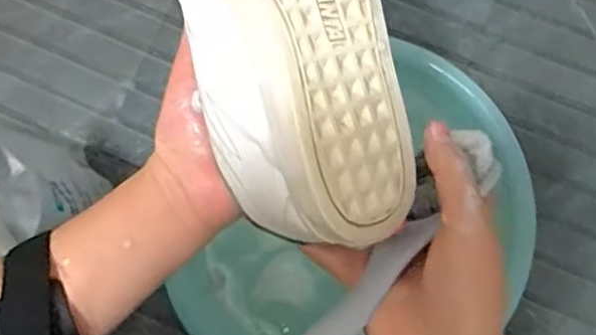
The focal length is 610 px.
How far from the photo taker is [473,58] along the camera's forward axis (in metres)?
0.79

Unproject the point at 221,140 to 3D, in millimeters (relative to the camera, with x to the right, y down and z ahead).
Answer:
(-38, -14, 312)

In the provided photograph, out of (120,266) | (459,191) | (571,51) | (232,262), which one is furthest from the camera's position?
(571,51)

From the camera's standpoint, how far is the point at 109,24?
829 mm

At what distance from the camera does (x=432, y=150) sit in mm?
305

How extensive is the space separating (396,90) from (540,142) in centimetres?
51.1

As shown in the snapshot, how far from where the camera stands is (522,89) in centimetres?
76.8

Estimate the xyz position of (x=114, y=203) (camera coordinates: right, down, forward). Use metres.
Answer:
(-0.100, 0.019, 0.348)

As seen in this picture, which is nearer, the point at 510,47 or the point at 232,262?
the point at 232,262

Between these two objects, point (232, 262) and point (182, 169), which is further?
point (232, 262)

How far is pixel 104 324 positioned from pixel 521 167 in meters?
0.47

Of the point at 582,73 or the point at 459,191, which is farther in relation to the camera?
the point at 582,73

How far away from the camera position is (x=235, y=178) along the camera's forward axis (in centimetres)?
31.6

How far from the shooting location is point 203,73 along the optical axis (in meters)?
0.31

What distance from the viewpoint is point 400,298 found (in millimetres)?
304

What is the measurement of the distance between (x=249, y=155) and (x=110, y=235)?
0.09 m

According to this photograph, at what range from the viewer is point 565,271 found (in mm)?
728

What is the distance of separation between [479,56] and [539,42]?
80mm

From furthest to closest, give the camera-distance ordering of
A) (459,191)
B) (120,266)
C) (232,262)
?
(232,262)
(120,266)
(459,191)

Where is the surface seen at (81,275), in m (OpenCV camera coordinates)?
(-0.109, 0.054, 0.326)

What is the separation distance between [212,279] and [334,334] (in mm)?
416

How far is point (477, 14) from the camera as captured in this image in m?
0.79

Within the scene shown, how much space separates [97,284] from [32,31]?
24.26 inches
